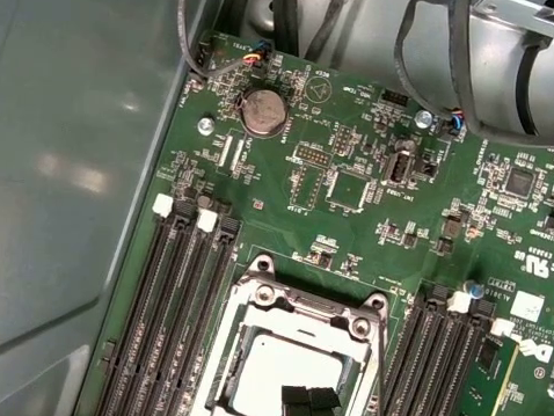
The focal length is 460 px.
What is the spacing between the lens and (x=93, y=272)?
0.625 ft

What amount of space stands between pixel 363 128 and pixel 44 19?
14.4 centimetres

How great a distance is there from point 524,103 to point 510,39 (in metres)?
0.036

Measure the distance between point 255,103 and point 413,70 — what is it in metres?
0.082

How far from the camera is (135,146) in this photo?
189 mm

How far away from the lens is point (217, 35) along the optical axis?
215mm

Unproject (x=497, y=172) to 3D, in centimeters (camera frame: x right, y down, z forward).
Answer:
(10.2, -1.7, 21.2)

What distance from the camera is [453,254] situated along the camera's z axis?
212 millimetres

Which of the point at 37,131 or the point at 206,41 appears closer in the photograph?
the point at 37,131

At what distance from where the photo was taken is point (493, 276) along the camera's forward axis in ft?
0.696

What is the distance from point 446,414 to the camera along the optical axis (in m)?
0.209

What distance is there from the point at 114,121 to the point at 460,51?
0.122 metres

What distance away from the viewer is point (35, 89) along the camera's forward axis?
0.110 m

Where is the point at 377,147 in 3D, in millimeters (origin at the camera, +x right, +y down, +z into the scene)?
(46, -28, 213)

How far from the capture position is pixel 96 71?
0.137 metres

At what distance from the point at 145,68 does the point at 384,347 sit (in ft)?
0.505

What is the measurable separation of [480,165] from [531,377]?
102 mm

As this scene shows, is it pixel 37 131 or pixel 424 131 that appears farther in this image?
pixel 424 131

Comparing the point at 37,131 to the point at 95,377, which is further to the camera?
the point at 95,377

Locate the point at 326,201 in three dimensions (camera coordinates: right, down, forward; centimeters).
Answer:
(2.3, -0.3, 21.3)

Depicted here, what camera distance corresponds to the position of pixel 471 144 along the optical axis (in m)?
0.212
